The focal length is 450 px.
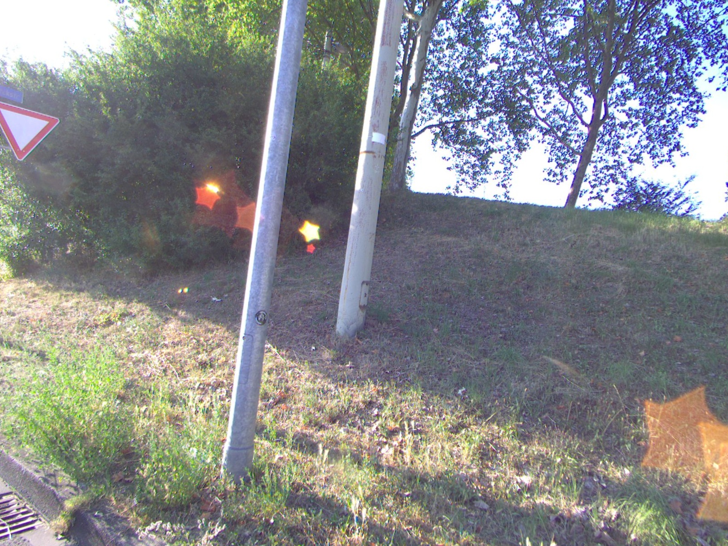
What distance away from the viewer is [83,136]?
350 inches

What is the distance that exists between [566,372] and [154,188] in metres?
8.35

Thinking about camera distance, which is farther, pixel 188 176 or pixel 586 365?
pixel 188 176

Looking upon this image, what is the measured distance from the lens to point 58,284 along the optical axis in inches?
363

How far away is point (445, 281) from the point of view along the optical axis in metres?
7.58

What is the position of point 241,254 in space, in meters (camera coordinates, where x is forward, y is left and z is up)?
(9.55, 2.56, 0.38)

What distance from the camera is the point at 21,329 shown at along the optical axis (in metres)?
6.59

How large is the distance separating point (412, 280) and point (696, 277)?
472 cm

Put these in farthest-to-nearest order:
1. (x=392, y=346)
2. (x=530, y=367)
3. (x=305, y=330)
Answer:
(x=305, y=330) > (x=392, y=346) > (x=530, y=367)

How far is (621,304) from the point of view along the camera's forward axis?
21.8ft

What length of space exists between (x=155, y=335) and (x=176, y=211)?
3106mm

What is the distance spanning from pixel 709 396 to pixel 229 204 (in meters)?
8.26

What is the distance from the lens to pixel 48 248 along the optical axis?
34.5ft

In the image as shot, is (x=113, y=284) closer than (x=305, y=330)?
No

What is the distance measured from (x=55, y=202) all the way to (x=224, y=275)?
417cm

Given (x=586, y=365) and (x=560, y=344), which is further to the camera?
(x=560, y=344)

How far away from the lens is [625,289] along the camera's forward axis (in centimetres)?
707

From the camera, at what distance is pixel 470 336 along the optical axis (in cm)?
568

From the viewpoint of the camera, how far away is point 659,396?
4141 millimetres

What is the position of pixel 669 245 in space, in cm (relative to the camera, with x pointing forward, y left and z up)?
(863, -599, 51)

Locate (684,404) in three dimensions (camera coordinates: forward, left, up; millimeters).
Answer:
(4026, -2951, -1167)

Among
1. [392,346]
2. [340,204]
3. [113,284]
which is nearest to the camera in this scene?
[392,346]

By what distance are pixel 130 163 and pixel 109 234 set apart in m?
1.61
